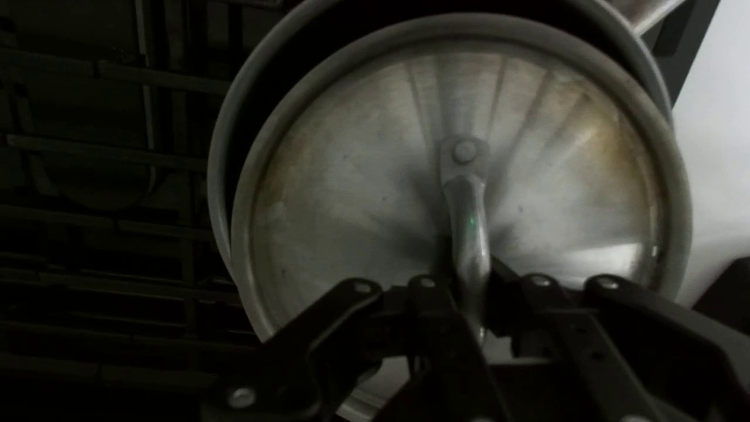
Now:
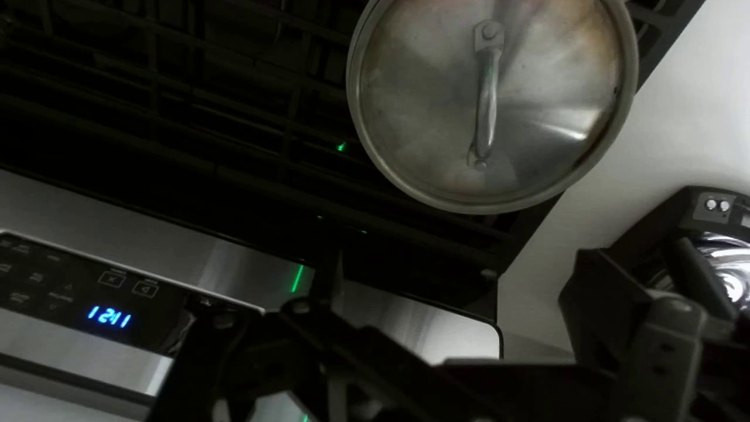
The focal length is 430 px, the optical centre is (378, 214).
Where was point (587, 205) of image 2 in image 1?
hidden
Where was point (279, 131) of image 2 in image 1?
[177, 304]
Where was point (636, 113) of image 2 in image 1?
hidden
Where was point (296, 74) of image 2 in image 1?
[181, 226]
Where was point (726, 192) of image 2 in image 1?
out of view
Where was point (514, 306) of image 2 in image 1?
out of view
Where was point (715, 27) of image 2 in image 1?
[723, 63]
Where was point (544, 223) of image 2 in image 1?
hidden
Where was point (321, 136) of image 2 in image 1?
[237, 300]
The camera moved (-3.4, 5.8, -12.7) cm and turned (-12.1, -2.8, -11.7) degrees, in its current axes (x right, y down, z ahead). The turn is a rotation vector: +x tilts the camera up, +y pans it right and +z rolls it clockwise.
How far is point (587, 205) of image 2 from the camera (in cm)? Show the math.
Same point in image 1: hidden, so can't triangulate
Depth by eye ≈ 50.6 cm
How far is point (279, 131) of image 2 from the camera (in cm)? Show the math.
Same point in image 1: (177, 304)
Lens distortion: small
Without the rotation = (177, 304) rotated by (12.1, 2.8, 11.7) degrees = (200, 173)
Shift in x = 200 - 279 = -79 px
Pixels from centre = 200 - 378 = -178 px
Depth = (focal length · move right - pixels from centre · move ahead) / shift = (430 · (-3.4) - (-178) · (-12.7)) / (-79) = (-1462 - 2260.6) / (-79) = -3722.6 / (-79) = 47.1 cm
